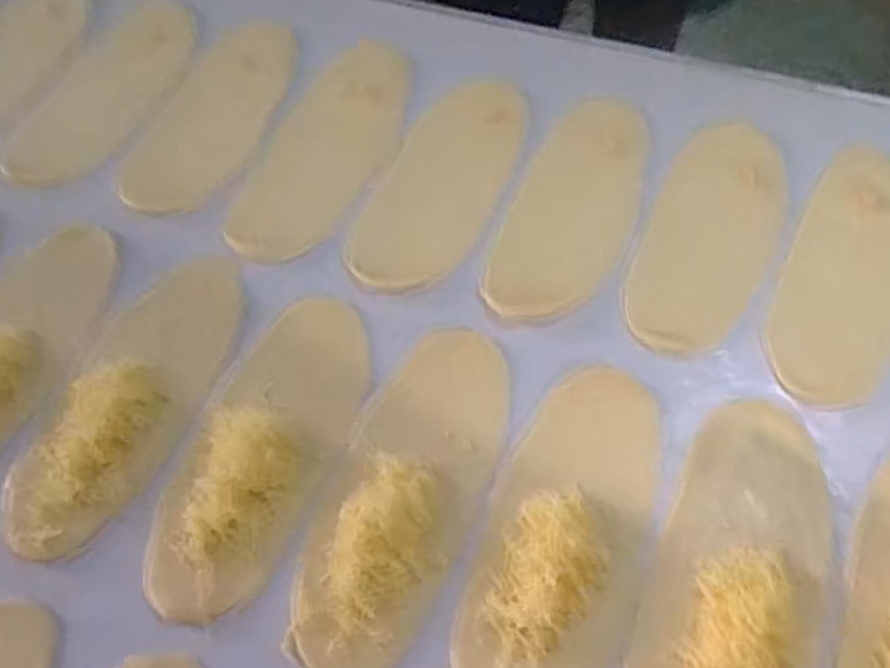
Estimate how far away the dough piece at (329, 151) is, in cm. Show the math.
Edges: (401, 52), (244, 255)
Actual span ≈ 19.9 cm
Span in pixels = sqrt((401 - 244)^2 + (255 - 52)^2) = 257 px
Focal length ≈ 810 px
Distance from the camera = focal length * actual span / span in pixels = 810 * 19.9 / 257 = 62.7 cm
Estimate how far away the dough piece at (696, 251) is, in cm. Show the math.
Edges: (752, 124), (664, 352)
Actual span ≈ 17.4 cm
Span in pixels = sqrt((752 - 664)^2 + (352 - 124)^2) = 244 px
Distance from the camera = focal length * actual span / span in pixels = 810 * 17.4 / 244 = 57.8 cm
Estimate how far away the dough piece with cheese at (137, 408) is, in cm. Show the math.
Edges: (227, 257), (23, 558)
Actual span ≈ 23.5 cm
Span in pixels = sqrt((227 - 23)^2 + (558 - 257)^2) = 364 px
Distance from the camera = focal length * actual span / span in pixels = 810 * 23.5 / 364 = 52.3 cm
